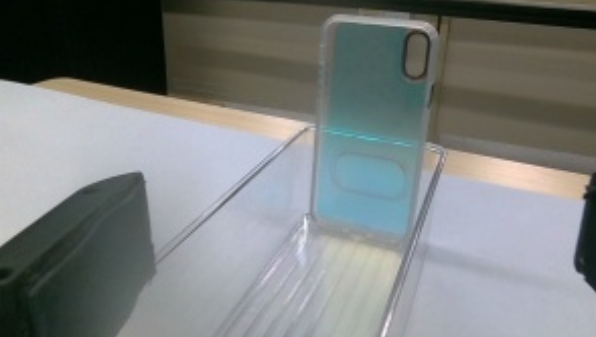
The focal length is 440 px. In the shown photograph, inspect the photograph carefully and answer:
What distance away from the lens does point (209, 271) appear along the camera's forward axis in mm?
224

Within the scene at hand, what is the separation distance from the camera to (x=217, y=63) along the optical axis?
5.674 feet

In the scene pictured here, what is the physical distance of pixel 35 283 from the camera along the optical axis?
2.34 inches

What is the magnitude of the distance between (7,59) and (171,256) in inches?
41.83

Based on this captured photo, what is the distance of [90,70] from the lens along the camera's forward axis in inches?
48.33

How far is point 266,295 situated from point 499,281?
0.145 metres

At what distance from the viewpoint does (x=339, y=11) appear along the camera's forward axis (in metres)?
1.442

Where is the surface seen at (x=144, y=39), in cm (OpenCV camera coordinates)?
(-47.0, -39.8, 137.6)

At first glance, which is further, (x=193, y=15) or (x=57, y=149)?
(x=193, y=15)

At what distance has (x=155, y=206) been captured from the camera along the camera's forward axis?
0.355m

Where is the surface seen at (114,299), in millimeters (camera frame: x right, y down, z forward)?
(-31, 22, 77)

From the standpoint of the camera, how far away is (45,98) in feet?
1.872

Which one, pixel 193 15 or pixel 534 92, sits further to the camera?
pixel 193 15

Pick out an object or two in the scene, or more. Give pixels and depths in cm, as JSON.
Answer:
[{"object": "phone case", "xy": [378, 132], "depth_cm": 28.8}]

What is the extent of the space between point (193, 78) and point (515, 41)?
120.0 centimetres

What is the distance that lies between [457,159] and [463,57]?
1050 mm

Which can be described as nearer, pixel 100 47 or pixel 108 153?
pixel 108 153

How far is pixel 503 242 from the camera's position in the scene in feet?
0.999
